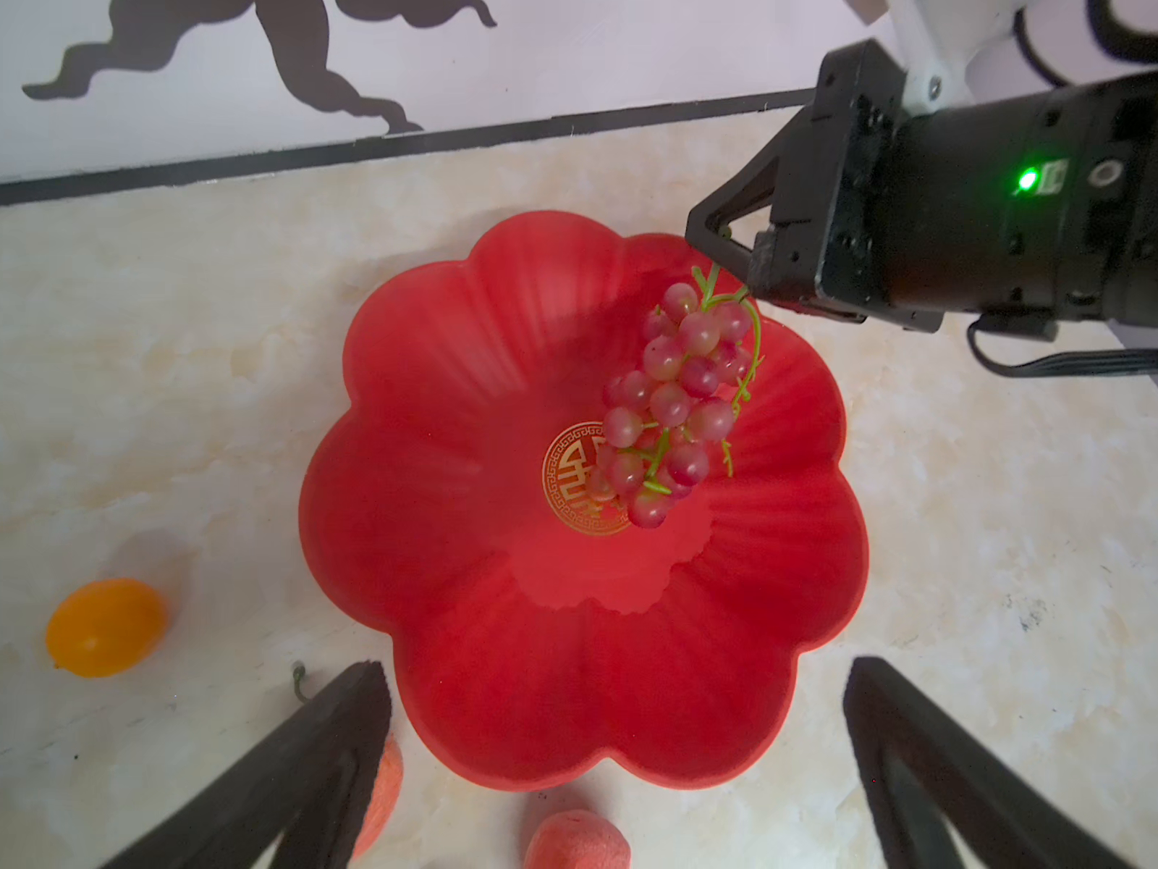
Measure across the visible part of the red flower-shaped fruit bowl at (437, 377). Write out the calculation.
Actual size ≈ 24.3 cm
Opposite edges: (299, 503), (855, 498)
Apparent size = √((855 - 299)² + (503 - 498)²) = 556 px
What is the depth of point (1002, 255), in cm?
12.8
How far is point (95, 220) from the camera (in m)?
0.26
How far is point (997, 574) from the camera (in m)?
0.30
